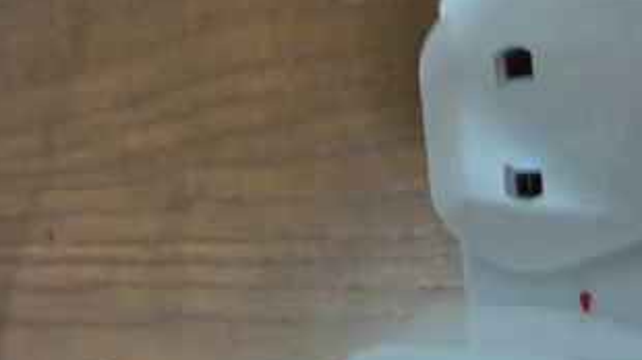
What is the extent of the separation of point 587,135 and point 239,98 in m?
0.090

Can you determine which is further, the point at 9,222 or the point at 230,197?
the point at 9,222

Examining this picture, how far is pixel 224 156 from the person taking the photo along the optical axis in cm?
16.9

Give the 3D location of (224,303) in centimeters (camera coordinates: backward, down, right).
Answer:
(-17.5, 3.0, -2.3)

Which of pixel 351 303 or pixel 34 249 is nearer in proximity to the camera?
pixel 351 303

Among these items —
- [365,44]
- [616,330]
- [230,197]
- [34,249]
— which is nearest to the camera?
[616,330]

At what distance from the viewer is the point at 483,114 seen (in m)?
0.105

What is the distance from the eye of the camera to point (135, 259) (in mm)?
188

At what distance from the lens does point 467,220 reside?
0.358 feet

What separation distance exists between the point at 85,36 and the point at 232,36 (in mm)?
47

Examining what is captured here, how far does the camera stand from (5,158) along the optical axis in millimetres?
209

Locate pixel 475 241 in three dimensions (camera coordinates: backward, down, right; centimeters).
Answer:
(-10.9, 1.0, 2.6)

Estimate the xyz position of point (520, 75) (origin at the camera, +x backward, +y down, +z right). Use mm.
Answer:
(-105, -17, 33)

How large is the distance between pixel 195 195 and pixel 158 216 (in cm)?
1.4

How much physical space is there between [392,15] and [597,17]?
0.179ft

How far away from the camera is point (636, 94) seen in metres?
0.094

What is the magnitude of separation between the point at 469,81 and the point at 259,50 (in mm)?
68

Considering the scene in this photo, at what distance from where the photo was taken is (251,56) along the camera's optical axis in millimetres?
162

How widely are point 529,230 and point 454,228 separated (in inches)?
0.49

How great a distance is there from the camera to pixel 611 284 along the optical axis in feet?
0.327

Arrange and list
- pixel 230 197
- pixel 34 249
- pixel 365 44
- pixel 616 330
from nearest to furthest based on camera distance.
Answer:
pixel 616 330 < pixel 365 44 < pixel 230 197 < pixel 34 249

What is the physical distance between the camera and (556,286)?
0.343 ft

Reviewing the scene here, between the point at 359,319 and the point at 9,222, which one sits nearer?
the point at 359,319
